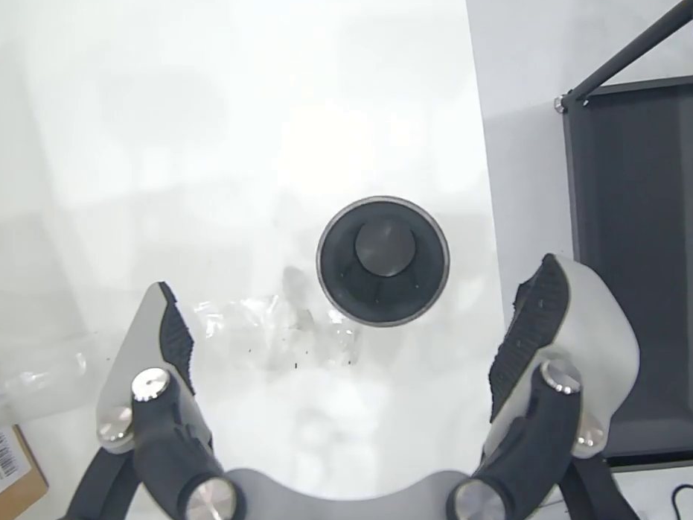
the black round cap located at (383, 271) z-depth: 150 millimeters
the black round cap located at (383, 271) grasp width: 49 millimeters
